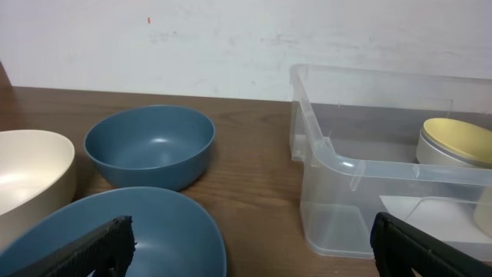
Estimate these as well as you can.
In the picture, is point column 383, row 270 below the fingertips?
yes

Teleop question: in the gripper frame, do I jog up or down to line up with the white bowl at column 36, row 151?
down

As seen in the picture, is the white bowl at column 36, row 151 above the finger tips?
yes

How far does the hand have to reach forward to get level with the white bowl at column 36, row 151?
around 22.0 cm

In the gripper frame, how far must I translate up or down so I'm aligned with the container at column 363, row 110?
down by 7.6 cm

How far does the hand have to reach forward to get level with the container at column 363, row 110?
around 34.8 cm

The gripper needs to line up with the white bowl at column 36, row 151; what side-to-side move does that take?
left by 28.5 cm

